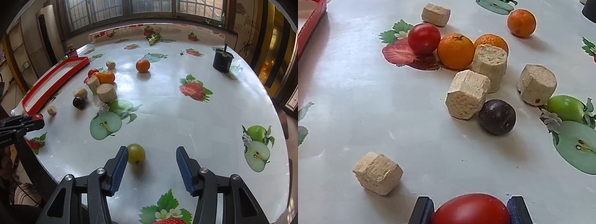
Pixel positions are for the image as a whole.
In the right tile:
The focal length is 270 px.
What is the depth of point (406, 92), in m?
0.214
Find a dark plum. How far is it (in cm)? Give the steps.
Location: (497, 117)
Opposite edges: (481, 108), (513, 128)
Span in pixels = sqrt((513 - 481)^2 + (128 - 108)^2) = 38 px
Physical span: about 2.7 cm
Depth = focal length * physical span / span in pixels = 270 * 2.7 / 38 = 19.2 cm
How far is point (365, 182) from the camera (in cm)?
14.5
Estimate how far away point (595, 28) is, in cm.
42.0
